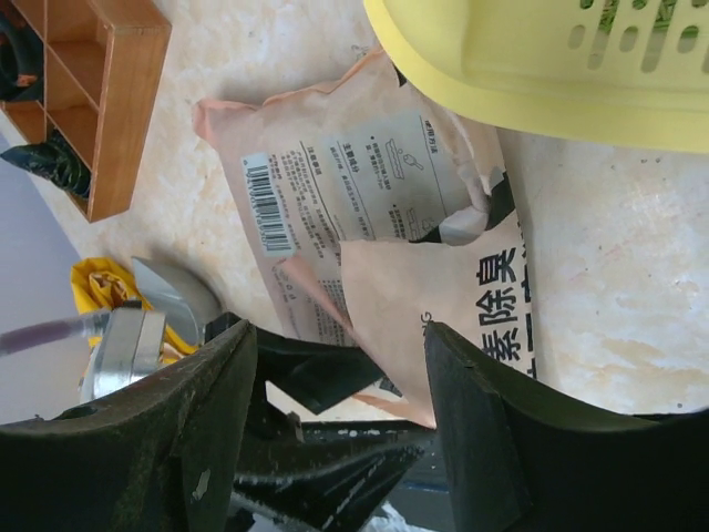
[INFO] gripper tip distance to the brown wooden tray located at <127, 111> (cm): 36
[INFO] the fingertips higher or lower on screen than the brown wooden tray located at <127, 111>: lower
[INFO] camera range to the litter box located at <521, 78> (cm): 13
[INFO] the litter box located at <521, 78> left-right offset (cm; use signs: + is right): +6
